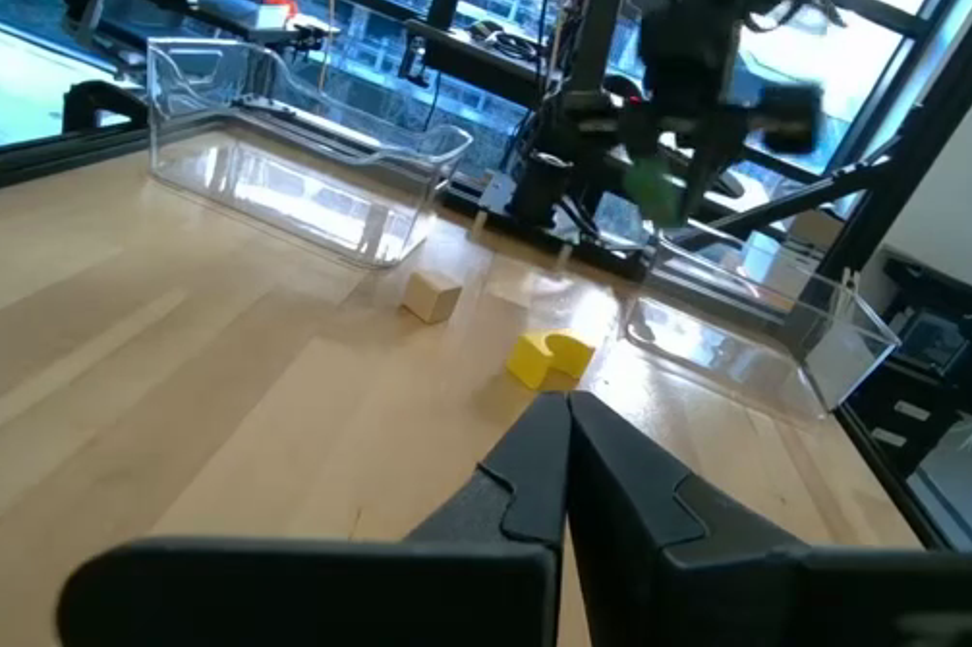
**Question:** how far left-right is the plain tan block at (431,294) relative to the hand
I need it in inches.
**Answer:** The TCP must translate sideways to align with the plain tan block at (431,294), by 2.8 in to the left.

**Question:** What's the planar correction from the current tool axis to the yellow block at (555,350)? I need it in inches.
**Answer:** In the gripper's frame, pointing the fingers straight at the yellow block at (555,350) calls for a shift of 1.0 in to the right and 5.5 in down.

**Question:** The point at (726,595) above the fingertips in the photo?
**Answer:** No.

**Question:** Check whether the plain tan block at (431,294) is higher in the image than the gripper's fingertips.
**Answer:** Yes.

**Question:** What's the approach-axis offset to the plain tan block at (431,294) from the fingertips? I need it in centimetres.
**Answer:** Only counting the approach direction, the plain tan block at (431,294) is forward of the fingertip plane by 36.4 cm.

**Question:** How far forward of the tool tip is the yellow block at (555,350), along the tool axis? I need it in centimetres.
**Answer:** Along the gripper's pointing direction, the yellow block at (555,350) lies ahead of the fingertips by 35.2 cm.

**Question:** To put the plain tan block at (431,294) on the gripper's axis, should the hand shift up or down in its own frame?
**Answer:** For pointing at the plain tan block at (431,294), the required vertical shift in the tool frame is down.

